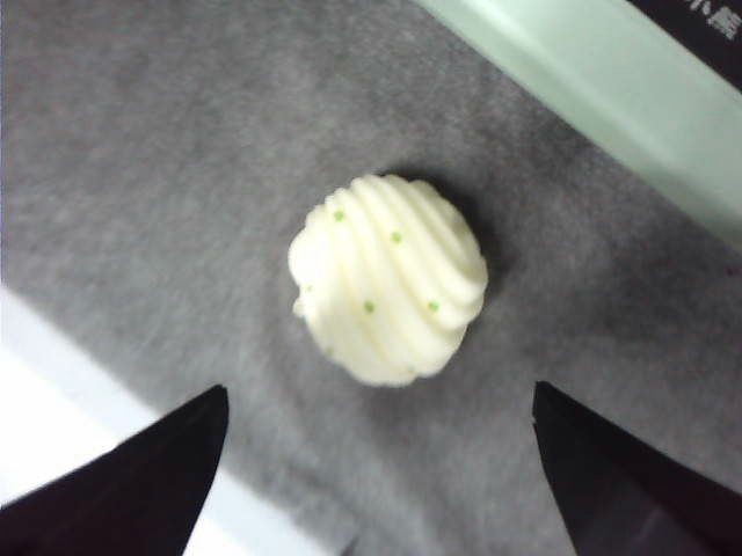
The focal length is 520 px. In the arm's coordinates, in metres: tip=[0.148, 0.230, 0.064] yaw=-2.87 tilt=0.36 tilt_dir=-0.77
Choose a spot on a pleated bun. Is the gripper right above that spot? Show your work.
Pleated bun: at (388, 279)
Spot straight below the gripper: (395, 383)
Error right in the image ≈ -0.001 m
Error up in the image ≈ 0.028 m
Image right, in the arm's axes = (cos(yaw), sin(yaw)) = (cos(-2.87), sin(-2.87)) = (-0.963, -0.268)
Image up, in the arm's axes = (-sin(yaw), cos(yaw)) = (0.268, -0.963)
Move = error right × image right + error up × image up = -0.001 × (-0.963, -0.268) + 0.028 × (0.268, -0.963) = (0.008, -0.027) m
Goal = tip + move = (0.148, 0.230) + (0.008, -0.027) = (0.156, 0.203) m
Distance to move = √(0.008² + (-0.027)²) = 0.028 m
Lined up (within 0.02 m)? 0.028 ≥ 0.02, so no
